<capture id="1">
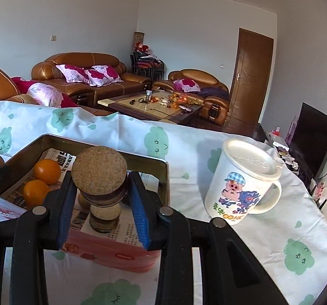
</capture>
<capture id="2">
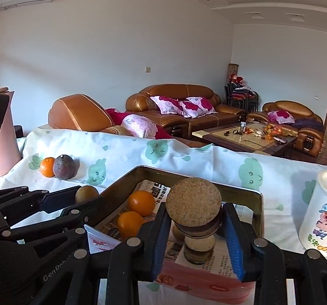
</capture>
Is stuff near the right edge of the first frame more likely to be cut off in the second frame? Yes
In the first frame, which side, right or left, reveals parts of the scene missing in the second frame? Right
